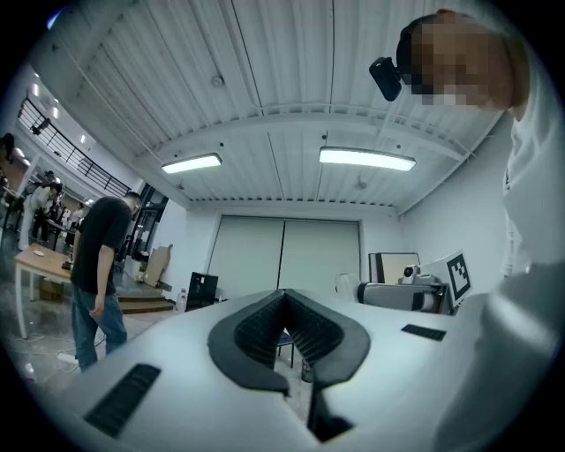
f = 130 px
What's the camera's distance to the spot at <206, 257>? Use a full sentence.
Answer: The picture puts the spot at <206, 257> at a depth of 10.0 ft.
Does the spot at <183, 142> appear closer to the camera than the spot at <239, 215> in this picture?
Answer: Yes.
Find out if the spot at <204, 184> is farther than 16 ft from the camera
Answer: No.
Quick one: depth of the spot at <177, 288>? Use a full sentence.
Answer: Along the camera's viewing axis, the spot at <177, 288> is 9.2 ft out.
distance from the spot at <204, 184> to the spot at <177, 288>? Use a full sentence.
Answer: The Euclidean distance from the spot at <204, 184> to the spot at <177, 288> measures 9.1 ft.
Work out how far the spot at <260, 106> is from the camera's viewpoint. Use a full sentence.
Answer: The z-distance from the camera to the spot at <260, 106> is 4.0 ft.
